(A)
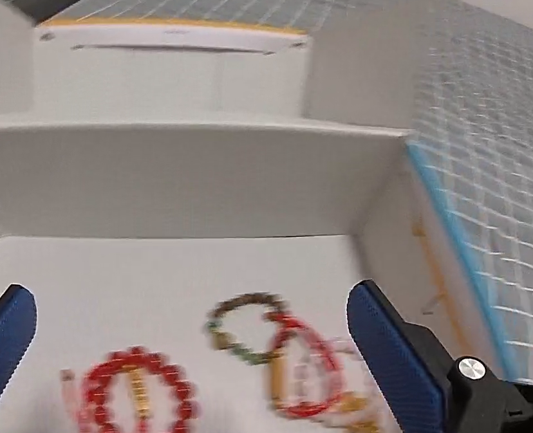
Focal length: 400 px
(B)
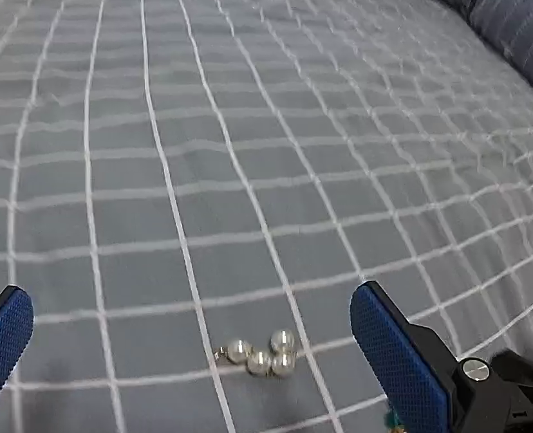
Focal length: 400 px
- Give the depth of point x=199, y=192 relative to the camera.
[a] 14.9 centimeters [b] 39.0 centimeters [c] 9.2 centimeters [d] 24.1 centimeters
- [d]
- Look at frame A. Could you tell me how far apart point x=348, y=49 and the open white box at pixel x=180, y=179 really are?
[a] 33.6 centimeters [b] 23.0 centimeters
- [b]
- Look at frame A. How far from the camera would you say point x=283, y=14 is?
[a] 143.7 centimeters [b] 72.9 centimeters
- [b]
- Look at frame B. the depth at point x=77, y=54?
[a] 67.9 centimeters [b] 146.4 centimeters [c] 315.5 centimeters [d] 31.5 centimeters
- [d]
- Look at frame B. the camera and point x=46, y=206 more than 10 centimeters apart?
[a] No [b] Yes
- [b]
